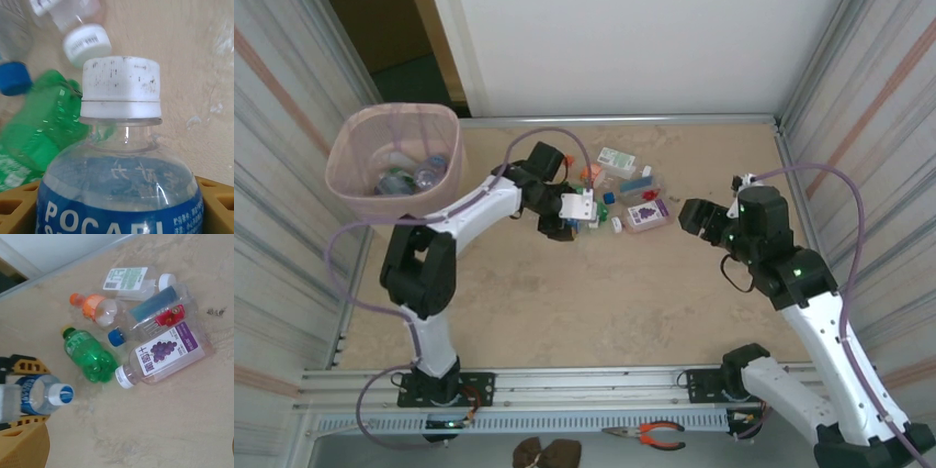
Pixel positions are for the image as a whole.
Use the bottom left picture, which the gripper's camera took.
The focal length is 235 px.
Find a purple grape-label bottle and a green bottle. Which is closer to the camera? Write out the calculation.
Purple grape-label bottle: at (164, 351), depth ≈ 36.3 cm
Green bottle: at (88, 357), depth ≈ 41.4 cm
Depths: 36.3 < 41.4
Closer: purple grape-label bottle
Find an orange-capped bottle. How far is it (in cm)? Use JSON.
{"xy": [96, 307], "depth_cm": 44.6}
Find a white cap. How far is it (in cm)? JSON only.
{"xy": [59, 394], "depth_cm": 31.4}
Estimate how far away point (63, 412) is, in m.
0.464
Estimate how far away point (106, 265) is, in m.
0.578
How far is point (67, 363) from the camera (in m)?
0.512
